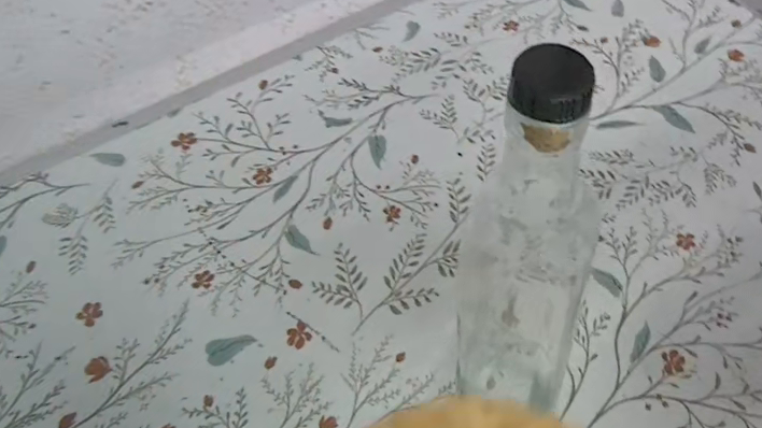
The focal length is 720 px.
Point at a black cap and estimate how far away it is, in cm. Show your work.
Pixel: (554, 75)
Edge pixels: (510, 75), (593, 91)
Size in the image = sqrt((593 - 510)**2 + (91 - 75)**2) = 85 px
Actual size ~ 2.8 cm
Distance = focal length * actual size / size in the image = 720 * 2.8 / 85 = 23.7 cm
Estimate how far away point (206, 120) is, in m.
0.580
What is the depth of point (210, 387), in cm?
44.6
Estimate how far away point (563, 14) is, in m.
0.669
